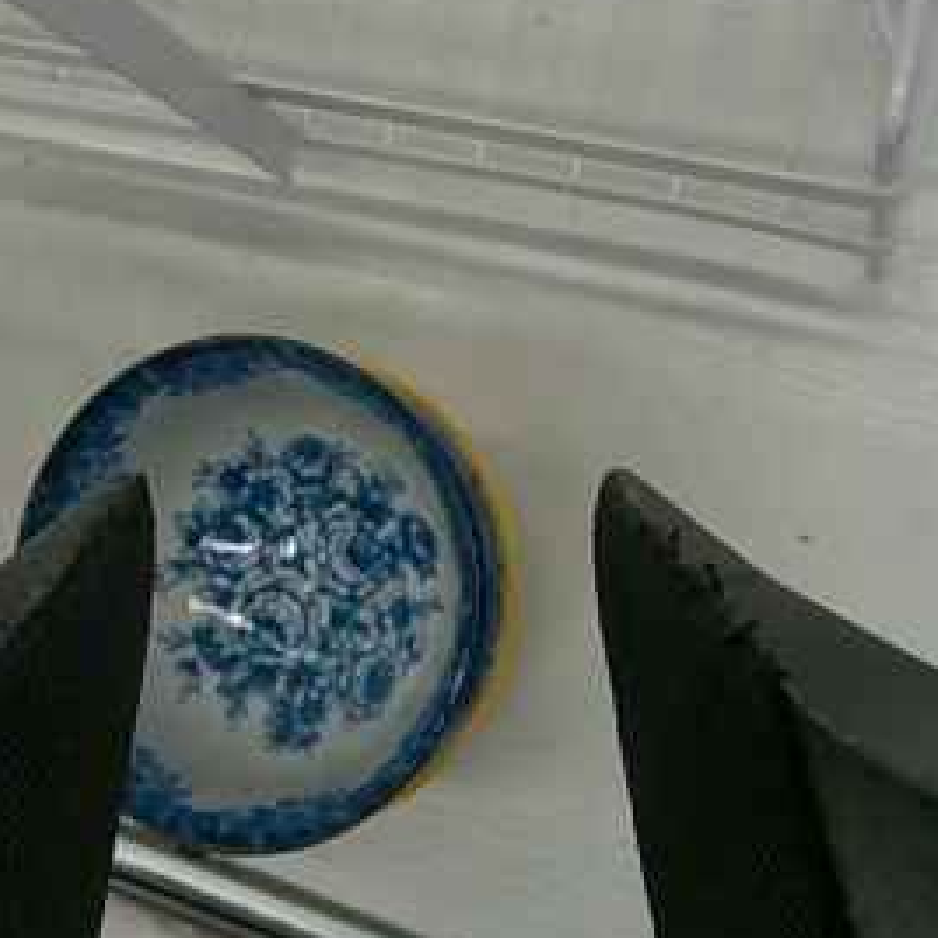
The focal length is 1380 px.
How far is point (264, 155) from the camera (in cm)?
34.1
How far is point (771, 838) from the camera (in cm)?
8.0
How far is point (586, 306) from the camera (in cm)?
39.3
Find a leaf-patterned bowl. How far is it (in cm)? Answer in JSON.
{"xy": [334, 544], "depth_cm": 35.9}
